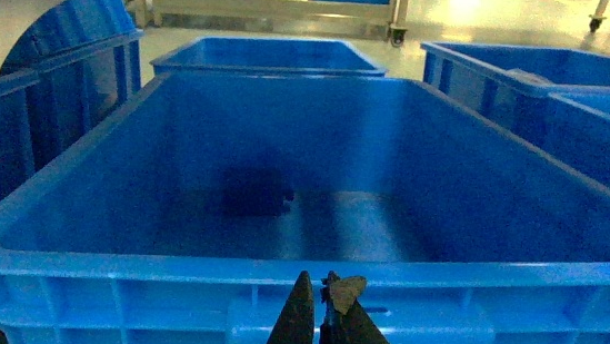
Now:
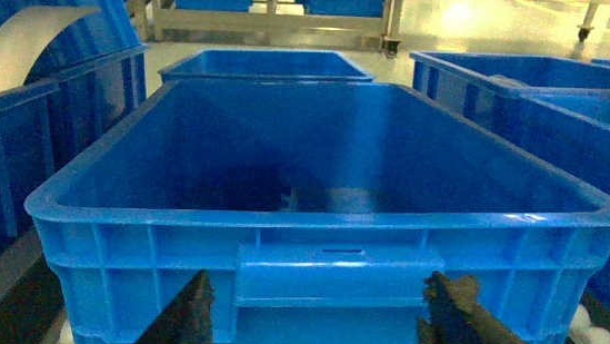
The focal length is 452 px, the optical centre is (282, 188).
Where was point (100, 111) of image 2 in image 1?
[89, 104]
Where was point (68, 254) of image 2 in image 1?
[13, 308]
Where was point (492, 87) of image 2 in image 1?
[514, 84]
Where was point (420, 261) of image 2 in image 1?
[464, 326]
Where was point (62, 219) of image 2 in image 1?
[1, 270]
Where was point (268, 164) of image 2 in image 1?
[269, 164]
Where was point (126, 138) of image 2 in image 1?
[103, 145]
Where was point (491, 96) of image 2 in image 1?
[512, 93]
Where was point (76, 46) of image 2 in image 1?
[61, 32]
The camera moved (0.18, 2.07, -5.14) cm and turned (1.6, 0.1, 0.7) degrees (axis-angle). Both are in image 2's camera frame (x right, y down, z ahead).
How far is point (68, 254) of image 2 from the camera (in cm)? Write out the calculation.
Match in image 1: (13, 308)
Lens distortion: small
Without the rotation = (13, 308) rotated by (-1.6, -0.1, -0.7) degrees = (11, 325)
Parallax in y = 325 - 254 = 71 px
Pixels from centre = 325 - 188 = 137 px
Depth = (focal length · move down - pixels from centre · move ahead) / parallax = (452 · 2.07 - 137 · (-5.14)) / 71 = (935.64 - (-704.18)) / 71 = 1639.82 / 71 = 23.1 cm
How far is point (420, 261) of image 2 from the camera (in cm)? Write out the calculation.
Match in image 1: (464, 326)
Lens distortion: small
Without the rotation = (464, 326) rotated by (-1.6, -0.1, -0.7) degrees = (466, 338)
Parallax in y = 338 - 261 = 77 px
Pixels from centre = 338 - 188 = 150 px
Depth = (focal length · move down - pixels from centre · move ahead) / parallax = (452 · 2.07 - 150 · (-5.14)) / 77 = (935.64 - (-771)) / 77 = 1706.64 / 77 = 22.2 cm
